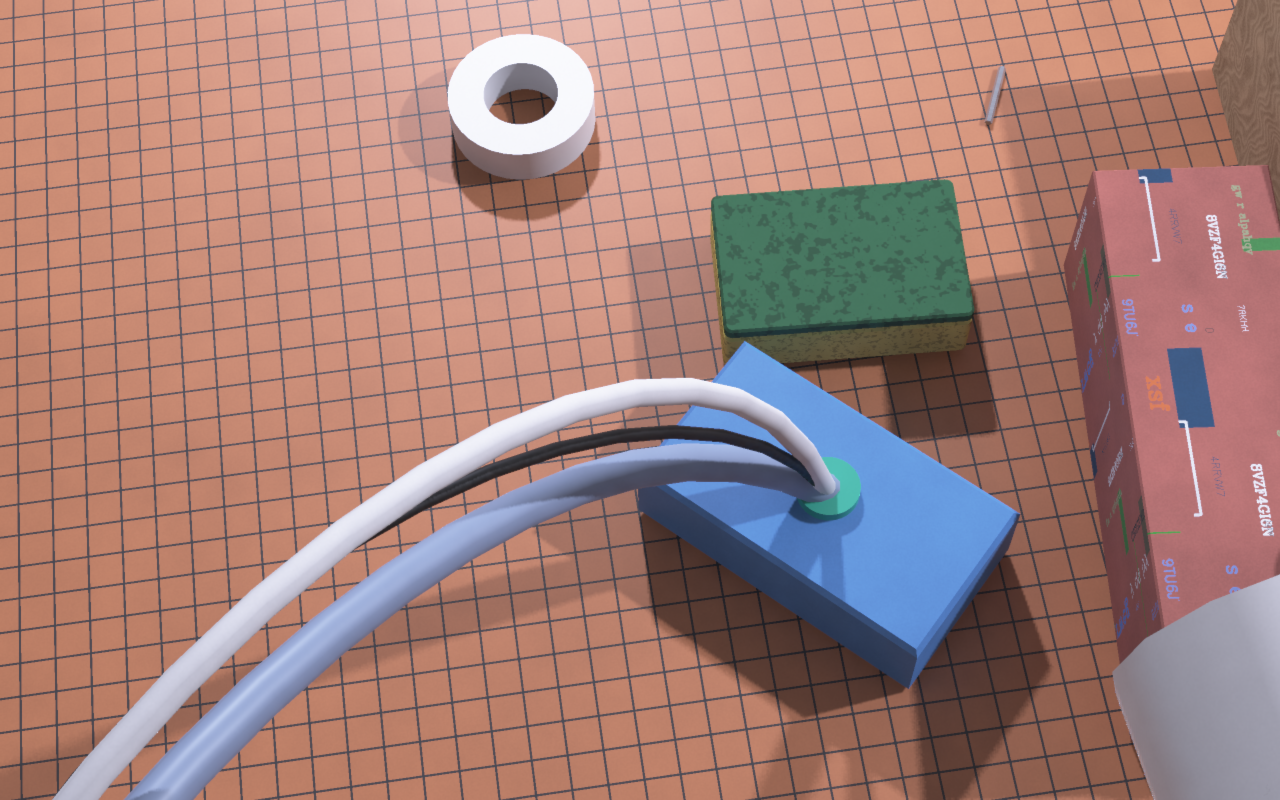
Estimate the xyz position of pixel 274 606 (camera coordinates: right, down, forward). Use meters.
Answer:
(-0.085, 0.048, 0.495)

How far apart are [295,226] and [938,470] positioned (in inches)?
11.57

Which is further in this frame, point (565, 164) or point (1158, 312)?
point (565, 164)

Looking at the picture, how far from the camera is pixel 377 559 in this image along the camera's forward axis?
82.6 centimetres

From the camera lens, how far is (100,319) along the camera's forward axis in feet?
2.879

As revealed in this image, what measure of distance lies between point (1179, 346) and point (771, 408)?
0.178m

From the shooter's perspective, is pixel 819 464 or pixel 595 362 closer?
pixel 819 464

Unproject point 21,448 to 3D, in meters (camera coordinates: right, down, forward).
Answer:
(-0.248, 0.019, 0.851)

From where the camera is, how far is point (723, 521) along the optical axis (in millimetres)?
790

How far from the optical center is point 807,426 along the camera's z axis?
31.79 inches

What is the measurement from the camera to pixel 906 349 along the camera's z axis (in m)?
0.858

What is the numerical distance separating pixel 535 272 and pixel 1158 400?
0.264 metres

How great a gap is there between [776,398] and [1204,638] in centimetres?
39.4

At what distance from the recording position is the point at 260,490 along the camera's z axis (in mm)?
840

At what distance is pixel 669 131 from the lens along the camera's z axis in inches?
36.05

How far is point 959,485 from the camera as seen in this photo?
2.608 feet

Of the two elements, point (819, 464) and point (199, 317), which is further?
point (199, 317)
